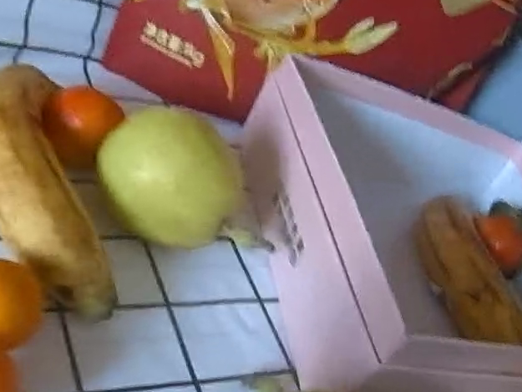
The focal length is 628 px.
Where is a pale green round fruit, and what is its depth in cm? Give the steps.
Position in the image: (168, 174)
Edges: (154, 106), (189, 249)
Apparent span = sqrt((189 - 154)^2 + (249 - 106)^2) = 147 px
True span ≈ 6.4 cm
Depth = focal length * true span / apparent span = 628 * 6.4 / 147 = 27.3 cm
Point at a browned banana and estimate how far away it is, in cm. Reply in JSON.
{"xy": [473, 279], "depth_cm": 32.2}
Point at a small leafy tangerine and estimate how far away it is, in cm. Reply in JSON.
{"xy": [507, 241], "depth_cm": 36.7}
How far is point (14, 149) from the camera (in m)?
0.236
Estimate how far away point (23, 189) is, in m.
0.231
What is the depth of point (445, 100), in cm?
40.5
